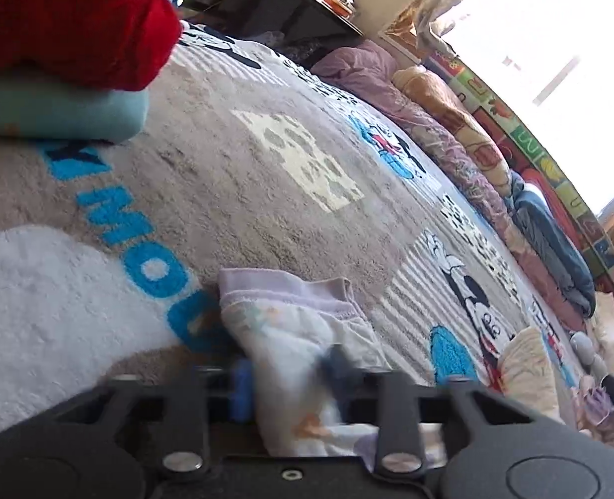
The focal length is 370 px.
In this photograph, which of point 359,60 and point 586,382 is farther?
point 359,60

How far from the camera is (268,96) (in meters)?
0.450

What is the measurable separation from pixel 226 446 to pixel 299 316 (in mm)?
61

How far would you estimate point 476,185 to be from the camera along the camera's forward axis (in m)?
1.150

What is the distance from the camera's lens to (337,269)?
0.849ft

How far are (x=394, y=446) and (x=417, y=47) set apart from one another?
5.770 feet

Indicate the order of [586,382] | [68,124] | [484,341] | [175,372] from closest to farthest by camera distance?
[175,372] < [68,124] < [484,341] < [586,382]

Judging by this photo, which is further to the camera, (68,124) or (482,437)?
(68,124)

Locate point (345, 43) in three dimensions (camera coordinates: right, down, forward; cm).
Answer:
(18.4, -93.9, 150.0)

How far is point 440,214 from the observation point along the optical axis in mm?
649

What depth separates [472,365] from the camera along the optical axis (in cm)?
30.7

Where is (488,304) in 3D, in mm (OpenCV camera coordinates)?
(260, 76, 481)

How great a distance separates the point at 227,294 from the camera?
0.154m

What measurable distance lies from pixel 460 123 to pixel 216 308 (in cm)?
130.8

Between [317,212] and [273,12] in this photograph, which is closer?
[317,212]

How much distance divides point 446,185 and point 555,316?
2.044ft

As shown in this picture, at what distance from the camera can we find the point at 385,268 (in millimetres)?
315

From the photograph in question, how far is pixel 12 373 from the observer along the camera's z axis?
8.3 cm

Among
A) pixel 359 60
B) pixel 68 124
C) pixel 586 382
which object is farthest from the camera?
pixel 359 60

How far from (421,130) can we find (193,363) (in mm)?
1203

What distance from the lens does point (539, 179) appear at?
4.507 ft

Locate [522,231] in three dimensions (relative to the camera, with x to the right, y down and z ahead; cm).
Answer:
(75.6, -7.1, 113.9)

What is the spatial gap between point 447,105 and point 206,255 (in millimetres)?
1300
